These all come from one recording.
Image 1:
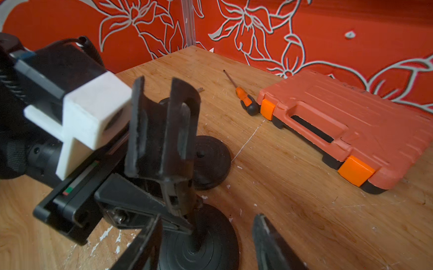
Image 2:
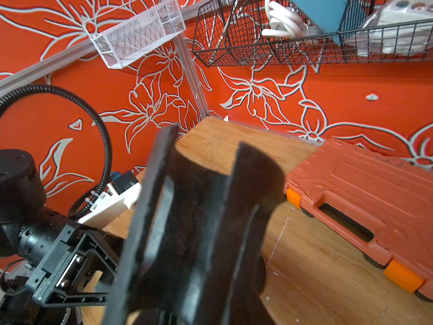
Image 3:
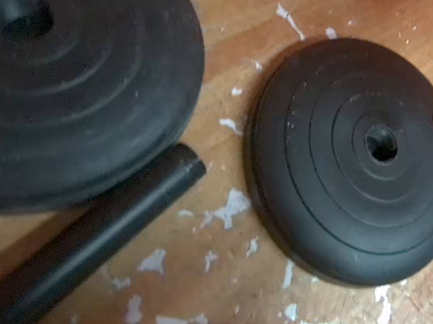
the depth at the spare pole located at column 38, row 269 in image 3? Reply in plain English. It's about 13.8 cm away.
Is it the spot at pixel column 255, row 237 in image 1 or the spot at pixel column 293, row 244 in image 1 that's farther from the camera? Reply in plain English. The spot at pixel column 293, row 244 in image 1 is further away.
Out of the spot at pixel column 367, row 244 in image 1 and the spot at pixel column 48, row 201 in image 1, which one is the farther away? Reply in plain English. My answer is the spot at pixel column 367, row 244 in image 1.
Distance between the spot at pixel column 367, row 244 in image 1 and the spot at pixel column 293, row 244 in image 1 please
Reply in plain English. It comes to 9.5 cm.
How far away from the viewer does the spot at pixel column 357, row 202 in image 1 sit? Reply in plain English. It's about 27.3 cm away.
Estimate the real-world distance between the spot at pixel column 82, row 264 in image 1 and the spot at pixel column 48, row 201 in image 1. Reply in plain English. About 17.0 cm apart.
